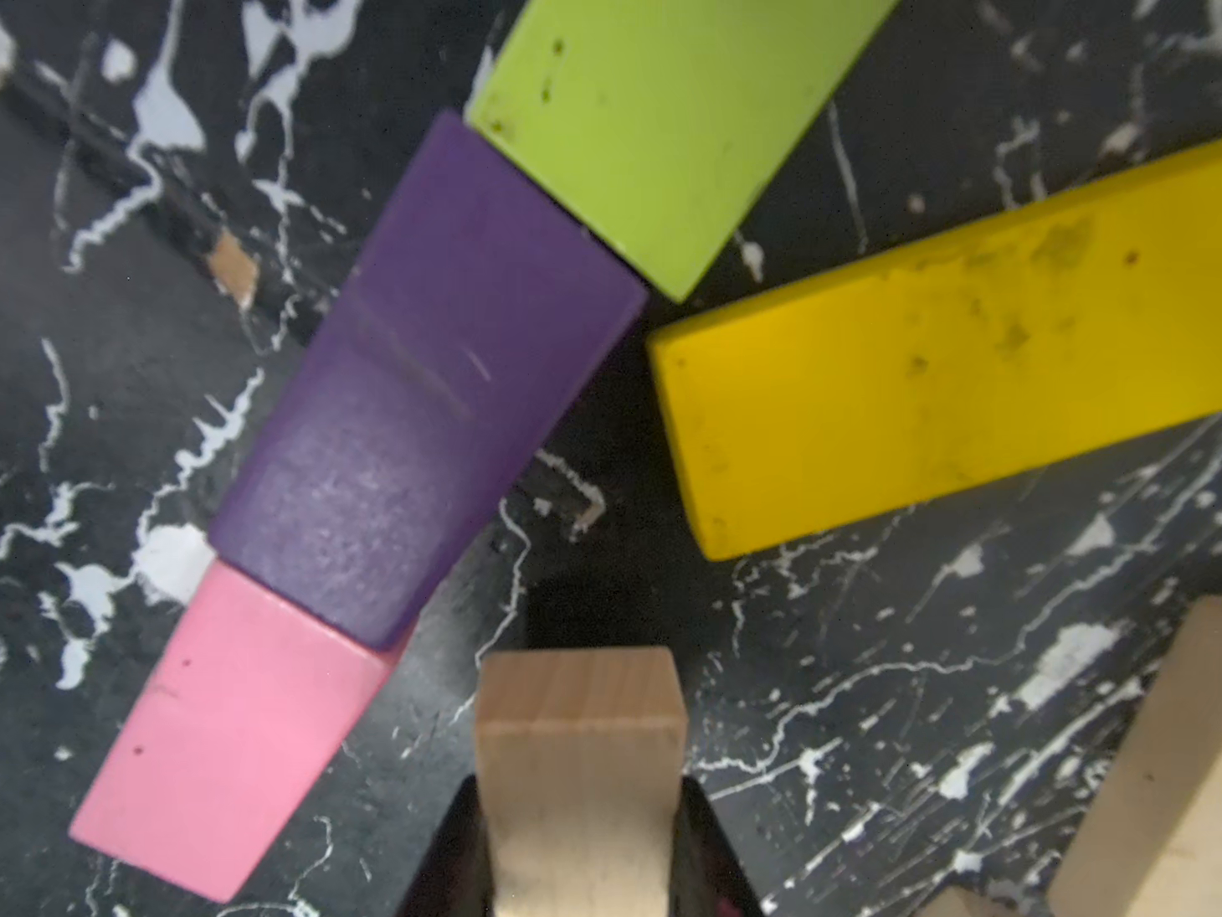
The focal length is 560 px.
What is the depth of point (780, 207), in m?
0.08
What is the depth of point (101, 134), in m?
0.07
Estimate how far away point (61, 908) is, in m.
0.12
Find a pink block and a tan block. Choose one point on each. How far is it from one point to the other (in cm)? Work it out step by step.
Pink block: at (221, 740), depth ~ 8.7 cm
Tan block: at (577, 748), depth ~ 7.6 cm
Difference in the image plane ~ 5.6 cm
Depth difference = 8.7 - 7.6 = 1.1 cm
Straight-line distance = sqrt(difference in the image plane**2 + depth difference**2) = sqrt(5.6**2 + 1.1**2) = 5.7 cm
